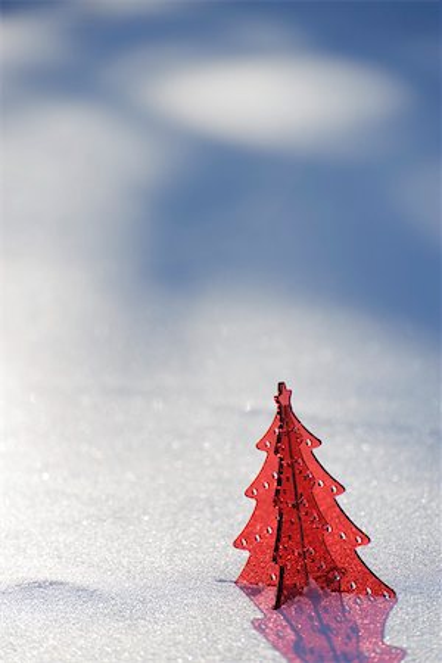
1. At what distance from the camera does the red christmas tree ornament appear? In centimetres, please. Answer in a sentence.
The depth is 70.2 cm.
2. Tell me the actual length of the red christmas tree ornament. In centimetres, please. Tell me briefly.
Around 7.6 cm, longest side.
